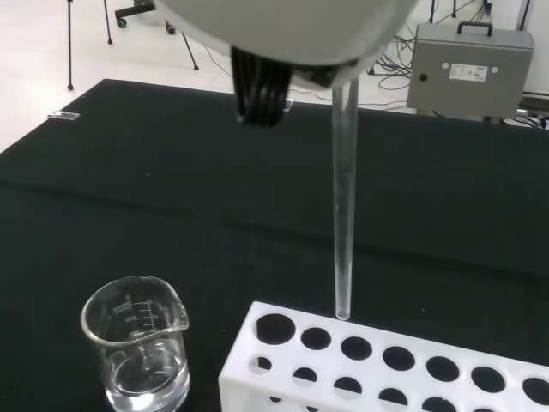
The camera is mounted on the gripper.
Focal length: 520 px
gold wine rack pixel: Not in frame.
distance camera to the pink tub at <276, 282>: Pink tub not visible.
